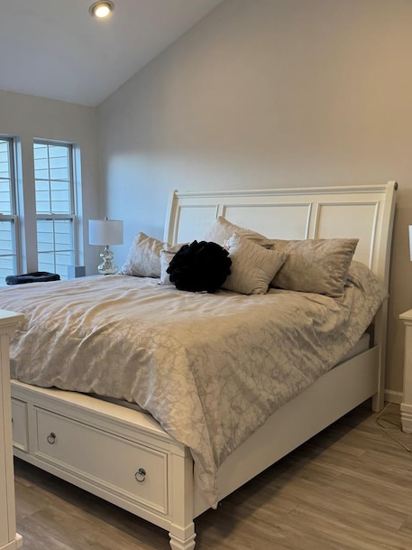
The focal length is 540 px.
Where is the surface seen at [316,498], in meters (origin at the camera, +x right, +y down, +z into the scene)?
(0.51, 1.03, 2.51)

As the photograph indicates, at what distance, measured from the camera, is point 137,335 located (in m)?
2.21

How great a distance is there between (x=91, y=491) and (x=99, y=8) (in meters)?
3.30

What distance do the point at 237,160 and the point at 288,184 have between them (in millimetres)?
517

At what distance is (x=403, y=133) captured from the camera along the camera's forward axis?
3543mm

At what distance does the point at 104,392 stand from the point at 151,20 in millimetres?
3221

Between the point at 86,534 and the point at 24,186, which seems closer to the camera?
the point at 86,534

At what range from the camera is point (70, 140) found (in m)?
5.10

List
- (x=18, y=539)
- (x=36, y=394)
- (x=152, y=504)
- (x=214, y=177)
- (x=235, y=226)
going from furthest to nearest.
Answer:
(x=214, y=177)
(x=235, y=226)
(x=36, y=394)
(x=152, y=504)
(x=18, y=539)

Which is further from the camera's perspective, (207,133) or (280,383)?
(207,133)

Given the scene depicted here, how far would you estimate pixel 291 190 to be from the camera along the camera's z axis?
4009 millimetres

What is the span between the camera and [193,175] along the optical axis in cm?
466

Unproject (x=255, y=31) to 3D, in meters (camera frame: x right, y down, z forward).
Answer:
(0.38, -1.88, 4.18)

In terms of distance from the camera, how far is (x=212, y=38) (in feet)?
14.5

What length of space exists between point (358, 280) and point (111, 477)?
185 centimetres

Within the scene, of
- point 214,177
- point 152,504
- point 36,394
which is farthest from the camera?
point 214,177

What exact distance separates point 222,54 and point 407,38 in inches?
59.0

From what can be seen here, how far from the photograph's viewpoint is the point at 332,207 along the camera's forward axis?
3.81m

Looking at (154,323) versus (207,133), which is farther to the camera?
(207,133)

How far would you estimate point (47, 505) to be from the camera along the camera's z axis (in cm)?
244

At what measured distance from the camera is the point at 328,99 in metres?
3.85

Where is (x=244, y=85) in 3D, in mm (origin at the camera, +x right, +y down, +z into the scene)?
(305, -1495, 4265)

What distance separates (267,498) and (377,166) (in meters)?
2.29
